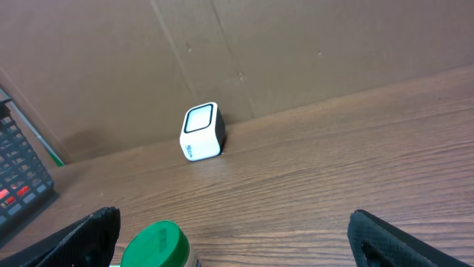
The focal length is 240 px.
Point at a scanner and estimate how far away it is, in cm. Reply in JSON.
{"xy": [201, 131], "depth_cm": 52.9}
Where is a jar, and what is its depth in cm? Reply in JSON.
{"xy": [155, 245], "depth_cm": 24.4}
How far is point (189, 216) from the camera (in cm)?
39.6
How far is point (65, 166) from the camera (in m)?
0.910
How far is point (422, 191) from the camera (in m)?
0.279
